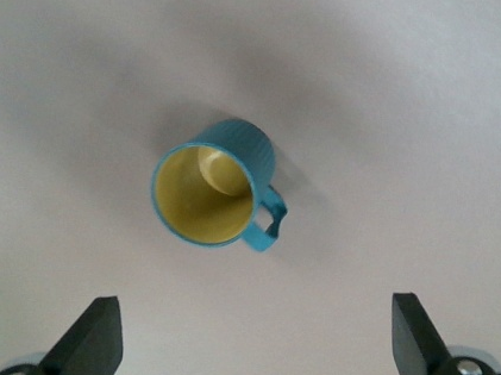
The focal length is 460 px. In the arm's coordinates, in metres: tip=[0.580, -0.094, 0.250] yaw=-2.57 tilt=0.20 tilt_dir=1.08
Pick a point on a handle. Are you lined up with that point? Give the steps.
Handle: pixel (258, 239)
Going straight down, the gripper lands at: (322, 141)
Gap right in the image: about -0.041 m
Gap up in the image: about -0.060 m
Image right, in the arm's axes = (cos(yaw), sin(yaw)) = (cos(-2.57), sin(-2.57)) = (-0.841, -0.541)
Image up, in the arm's axes = (-sin(yaw), cos(yaw)) = (0.541, -0.841)
Move = gap right * image right + gap up * image up = -0.041 * (-0.841, -0.541) + (-0.060) * (0.541, -0.841) = (0.002, 0.073) m
Target = tip + move = (0.580, -0.094) + (0.002, 0.073) = (0.582, -0.021) m
Distance to move = sqrt(0.002^2 + 0.073^2) = 0.073 m
Lined up (within 0.02 m)? 0.073 >= 0.02, so no
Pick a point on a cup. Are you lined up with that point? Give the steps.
Cup: pixel (211, 180)
Going straight down, the gripper lands at: (322, 141)
Gap right in the image: about -0.102 m
Gap up in the image: about -0.038 m
Image right, in the arm's axes = (cos(yaw), sin(yaw)) = (cos(-2.57), sin(-2.57)) = (-0.841, -0.541)
Image up, in the arm's axes = (-sin(yaw), cos(yaw)) = (0.541, -0.841)
Move = gap right * image right + gap up * image up = -0.102 * (-0.841, -0.541) + (-0.038) * (0.541, -0.841) = (0.065, 0.087) m
Target = tip + move = (0.580, -0.094) + (0.065, 0.087) = (0.645, -0.007) m
Distance to move = sqrt(0.065^2 + 0.087^2) = 0.109 m
Lined up (within 0.02 m)? 0.109 >= 0.02, so no
